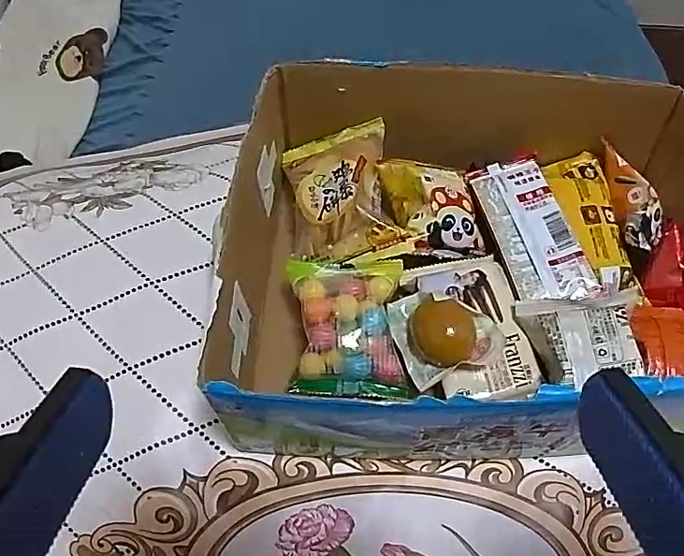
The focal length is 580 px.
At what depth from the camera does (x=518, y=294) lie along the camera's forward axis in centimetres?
37.6

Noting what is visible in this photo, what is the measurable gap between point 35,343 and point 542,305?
0.358 meters

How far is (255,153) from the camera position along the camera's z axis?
38.0cm

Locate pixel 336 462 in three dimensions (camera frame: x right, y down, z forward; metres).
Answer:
(-0.004, 0.119, 0.358)

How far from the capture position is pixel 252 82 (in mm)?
1064

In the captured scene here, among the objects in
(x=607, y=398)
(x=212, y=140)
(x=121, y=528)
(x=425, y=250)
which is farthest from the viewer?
(x=212, y=140)

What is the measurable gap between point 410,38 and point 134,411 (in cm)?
97.0

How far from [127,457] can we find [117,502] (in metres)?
0.032

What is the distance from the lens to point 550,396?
0.259 meters

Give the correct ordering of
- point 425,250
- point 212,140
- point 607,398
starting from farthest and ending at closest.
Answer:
point 212,140
point 425,250
point 607,398

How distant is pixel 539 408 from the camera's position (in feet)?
0.876

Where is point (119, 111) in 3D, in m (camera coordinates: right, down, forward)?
(-0.449, -0.323, 1.060)

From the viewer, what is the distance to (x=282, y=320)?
0.406 metres

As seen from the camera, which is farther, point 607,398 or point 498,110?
point 498,110

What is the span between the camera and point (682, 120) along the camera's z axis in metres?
0.395

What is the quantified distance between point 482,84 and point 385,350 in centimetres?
21.0

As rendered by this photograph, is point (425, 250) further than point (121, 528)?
Yes

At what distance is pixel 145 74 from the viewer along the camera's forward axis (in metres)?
1.109

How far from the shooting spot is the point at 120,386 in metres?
0.373

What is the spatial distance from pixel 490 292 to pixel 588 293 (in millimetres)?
67

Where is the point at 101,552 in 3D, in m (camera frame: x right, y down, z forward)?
(-0.155, 0.185, 0.325)

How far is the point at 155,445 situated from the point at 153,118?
0.837 m
